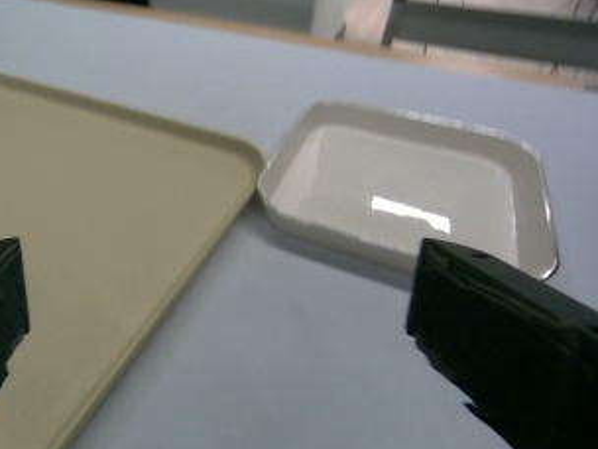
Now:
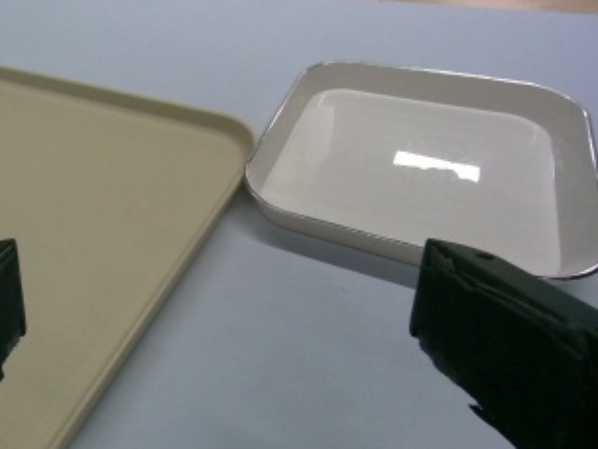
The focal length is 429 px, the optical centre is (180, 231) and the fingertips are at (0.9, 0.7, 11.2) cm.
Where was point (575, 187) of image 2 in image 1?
[530, 219]
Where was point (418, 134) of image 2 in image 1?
[402, 167]
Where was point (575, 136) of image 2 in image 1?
[531, 180]
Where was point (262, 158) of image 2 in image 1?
[270, 176]
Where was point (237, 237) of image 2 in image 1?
[247, 241]
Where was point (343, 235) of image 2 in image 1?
[343, 241]
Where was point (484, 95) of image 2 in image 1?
[458, 140]
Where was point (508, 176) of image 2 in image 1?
[477, 206]
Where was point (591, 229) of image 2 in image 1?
[542, 249]
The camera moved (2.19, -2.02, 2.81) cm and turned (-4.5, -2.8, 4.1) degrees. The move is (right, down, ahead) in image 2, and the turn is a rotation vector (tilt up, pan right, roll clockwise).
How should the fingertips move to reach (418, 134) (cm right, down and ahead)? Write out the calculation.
Match in image 1: (402, 167)
Lens distortion: small
Without the rotation = (402, 167) rotated by (4.5, 2.8, -4.1) degrees = (427, 113)
Disparity in y = 113 - 134 = -21 px
Pixels from centre = 113 - 231 = -118 px
Depth = (focal length * move down - pixels from centre * move ahead) / disparity = (429 * (-2.02) - (-118) * 2.81) / (-21) = (-866.58 - (-331.58)) / (-21) = -535 / (-21) = 25.5 cm
Right of the camera: about 14.3 cm
Down from the camera: about -5.8 cm
From the fingertips = (right, down, depth) - fingertips = (14.3, -5.8, 25.5) - (0.9, 0.7, 11.2) = (13.4, -6.5, 14.3) cm
If I closed now, would that point be between the fingertips? no
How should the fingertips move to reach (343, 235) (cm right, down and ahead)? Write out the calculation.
Match in image 1: (343, 241)
Lens distortion: small
Without the rotation = (343, 241) rotated by (4.5, 2.8, -4.1) degrees = (367, 194)
Disparity in y = 194 - 235 = -41 px
Pixels from centre = 194 - 231 = -37 px
Depth = (focal length * move down - pixels from centre * move ahead) / disparity = (429 * (-2.02) - (-37) * 2.81) / (-41) = (-866.58 - (-103.97)) / (-41) = -762.61 / (-41) = 18.6 cm
Right of the camera = (x - centre x) * depth / focal length = (343 - 180) * 18.6 / 429 = 7.1 cm
Down from the camera = (y - centre y) * depth / focal length = (235 - 231) * 18.6 / 429 = 0.2 cm
From the fingertips = (right, down, depth) - fingertips = (7.1, 0.2, 18.6) - (0.9, 0.7, 11.2) = (6.2, -0.5, 7.4) cm
If I closed now, would that point be between the fingertips? no
